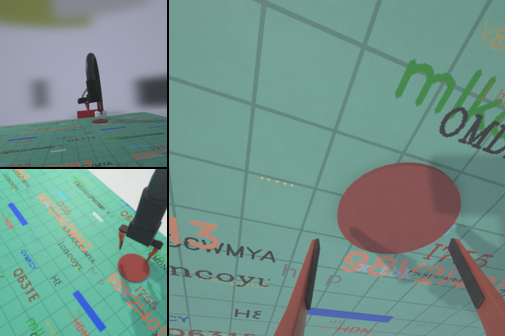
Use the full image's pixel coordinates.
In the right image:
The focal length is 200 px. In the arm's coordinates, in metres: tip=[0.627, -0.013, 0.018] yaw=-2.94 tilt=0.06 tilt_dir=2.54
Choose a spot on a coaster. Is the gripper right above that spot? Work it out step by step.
Coaster: at (398, 208)
Spot straight below the gripper: (377, 206)
Error right in the picture: about 0.016 m
Error up in the picture: about -0.002 m
Picture right, in the arm's axes = (cos(yaw), sin(yaw)) = (cos(-2.94), sin(-2.94)) = (-0.980, -0.200)
Picture up, in the arm's axes = (-sin(yaw), cos(yaw)) = (0.200, -0.980)
Move = error right * picture right + error up * picture up = 0.016 * (-0.980, -0.200) + (-0.002) * (0.200, -0.980) = (-0.016, -0.001) m
Goal = tip + move = (0.627, -0.013) + (-0.016, -0.001) = (0.611, -0.014) m
Distance to move = sqrt((-0.016)^2 + (-0.001)^2) = 0.016 m
Lined up (within 0.02 m)? 0.016 < 0.02, so yes
